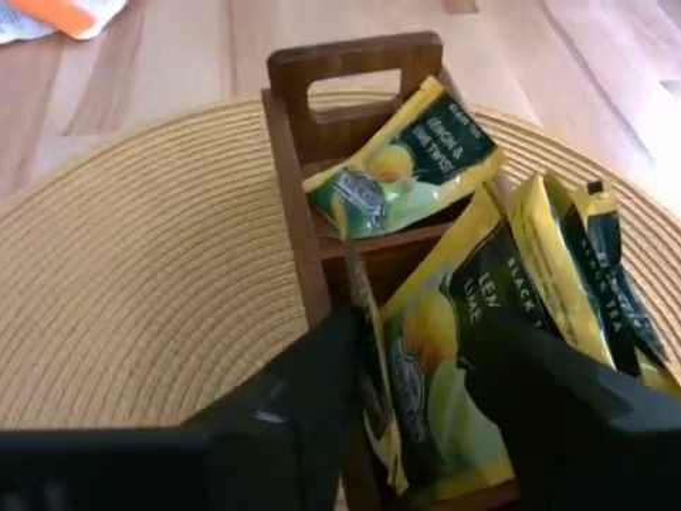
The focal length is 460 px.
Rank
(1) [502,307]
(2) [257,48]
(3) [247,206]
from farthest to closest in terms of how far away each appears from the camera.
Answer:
(2) [257,48], (3) [247,206], (1) [502,307]

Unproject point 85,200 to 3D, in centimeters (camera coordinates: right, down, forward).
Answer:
(-11.7, -2.5, 22.3)

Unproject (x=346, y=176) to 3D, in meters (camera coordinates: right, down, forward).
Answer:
(0.003, -0.032, 0.191)

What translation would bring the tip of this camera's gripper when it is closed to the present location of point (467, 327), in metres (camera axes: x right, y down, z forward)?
(0.011, 0.000, 0.005)

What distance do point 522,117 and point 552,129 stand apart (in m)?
0.018

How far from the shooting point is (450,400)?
0.111 metres

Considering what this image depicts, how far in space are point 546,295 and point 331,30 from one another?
0.251 meters

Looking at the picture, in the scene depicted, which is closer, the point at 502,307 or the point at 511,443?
the point at 511,443

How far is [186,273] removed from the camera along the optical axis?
201 mm

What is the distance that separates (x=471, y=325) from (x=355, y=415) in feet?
0.116

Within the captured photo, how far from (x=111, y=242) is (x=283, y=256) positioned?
0.248 feet

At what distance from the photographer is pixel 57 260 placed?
8.13 inches

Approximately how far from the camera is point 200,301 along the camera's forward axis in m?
0.193

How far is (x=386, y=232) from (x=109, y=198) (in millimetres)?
139

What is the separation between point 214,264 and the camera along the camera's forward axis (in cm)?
20.2

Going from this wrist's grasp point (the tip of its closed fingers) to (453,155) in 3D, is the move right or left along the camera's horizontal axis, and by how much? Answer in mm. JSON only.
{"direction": "right", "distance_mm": 21}

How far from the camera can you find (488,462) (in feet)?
0.328

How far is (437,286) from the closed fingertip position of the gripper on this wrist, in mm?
20

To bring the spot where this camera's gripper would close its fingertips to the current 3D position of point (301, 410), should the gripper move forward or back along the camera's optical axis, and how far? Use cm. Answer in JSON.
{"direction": "back", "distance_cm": 4.6}

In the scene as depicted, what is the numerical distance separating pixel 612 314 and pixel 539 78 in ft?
0.687

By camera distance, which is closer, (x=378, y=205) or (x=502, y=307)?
(x=502, y=307)

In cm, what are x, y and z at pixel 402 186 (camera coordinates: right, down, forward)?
(2.4, -2.6, 17.4)

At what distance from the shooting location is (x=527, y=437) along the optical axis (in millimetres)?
79

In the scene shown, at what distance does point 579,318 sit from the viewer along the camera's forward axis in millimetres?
97

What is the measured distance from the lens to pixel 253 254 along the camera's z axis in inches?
8.04

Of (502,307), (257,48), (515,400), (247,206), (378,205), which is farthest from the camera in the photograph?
(257,48)

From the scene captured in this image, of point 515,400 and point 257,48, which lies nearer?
point 515,400
